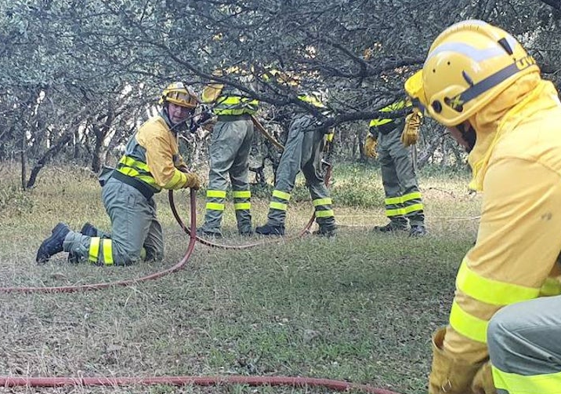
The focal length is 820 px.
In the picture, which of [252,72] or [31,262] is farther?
[31,262]

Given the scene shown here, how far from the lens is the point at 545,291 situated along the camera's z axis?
254 centimetres

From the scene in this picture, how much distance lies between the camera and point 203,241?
7438 millimetres

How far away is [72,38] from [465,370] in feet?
11.0

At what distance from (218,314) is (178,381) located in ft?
4.47

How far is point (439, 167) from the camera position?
63.7 ft

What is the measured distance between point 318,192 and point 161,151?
2588 mm

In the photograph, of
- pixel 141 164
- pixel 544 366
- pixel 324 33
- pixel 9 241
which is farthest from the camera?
pixel 9 241

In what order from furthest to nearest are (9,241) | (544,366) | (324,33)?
(9,241) → (324,33) → (544,366)

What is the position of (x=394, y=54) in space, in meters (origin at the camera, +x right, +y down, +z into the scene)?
(0.66, -0.82, 4.69)

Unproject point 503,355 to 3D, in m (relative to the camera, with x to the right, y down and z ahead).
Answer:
(0.62, 0.44, 2.23)

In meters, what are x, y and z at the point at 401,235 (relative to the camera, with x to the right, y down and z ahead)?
(1.29, 0.40, 8.64)

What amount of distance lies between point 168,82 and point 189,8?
2.47 ft

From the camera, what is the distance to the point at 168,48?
4.66 metres

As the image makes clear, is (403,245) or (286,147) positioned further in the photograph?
(286,147)

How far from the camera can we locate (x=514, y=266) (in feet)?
7.31

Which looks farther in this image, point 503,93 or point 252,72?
point 252,72

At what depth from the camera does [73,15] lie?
181 inches

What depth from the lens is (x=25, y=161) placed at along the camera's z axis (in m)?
13.8

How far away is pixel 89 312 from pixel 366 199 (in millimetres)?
7915

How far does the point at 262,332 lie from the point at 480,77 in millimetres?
2625

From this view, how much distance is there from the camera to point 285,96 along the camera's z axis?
5135 mm

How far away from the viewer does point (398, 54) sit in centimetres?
467
